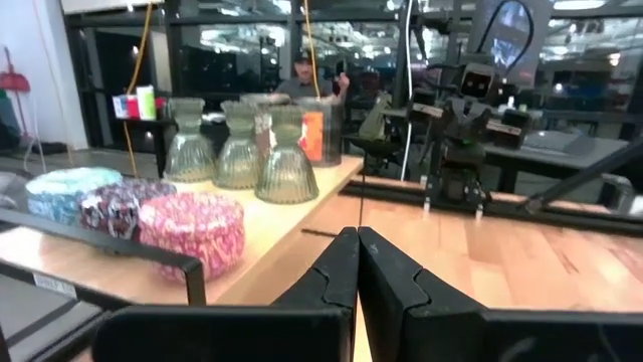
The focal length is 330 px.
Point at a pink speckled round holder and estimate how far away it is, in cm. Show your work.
Position in the image: (191, 222)
Endpoints: (140, 236), (244, 236)
Size in the image = 244 - 140 = 104 px
True size ≈ 5.9 cm
Depth = focal length * true size / size in the image = 330 * 5.9 / 104 = 18.7 cm
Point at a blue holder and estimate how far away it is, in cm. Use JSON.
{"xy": [56, 189], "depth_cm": 23.3}
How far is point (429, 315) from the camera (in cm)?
5.2
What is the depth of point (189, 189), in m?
0.36
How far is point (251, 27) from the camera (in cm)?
366.0
